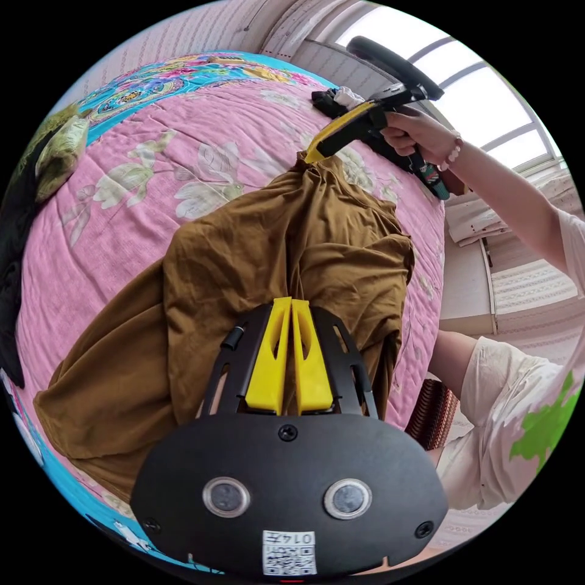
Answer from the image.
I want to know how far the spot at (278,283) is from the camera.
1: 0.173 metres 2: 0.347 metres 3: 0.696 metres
1
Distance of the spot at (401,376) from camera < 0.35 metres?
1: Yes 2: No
1
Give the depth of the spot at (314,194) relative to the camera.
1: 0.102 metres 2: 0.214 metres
2
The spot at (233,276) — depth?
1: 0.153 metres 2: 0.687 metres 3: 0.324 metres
1
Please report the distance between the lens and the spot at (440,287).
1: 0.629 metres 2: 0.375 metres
2
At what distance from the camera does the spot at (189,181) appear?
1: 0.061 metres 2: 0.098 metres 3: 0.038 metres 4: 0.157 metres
4
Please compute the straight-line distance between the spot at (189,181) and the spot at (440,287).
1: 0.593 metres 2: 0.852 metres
1
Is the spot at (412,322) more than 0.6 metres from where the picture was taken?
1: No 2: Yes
1
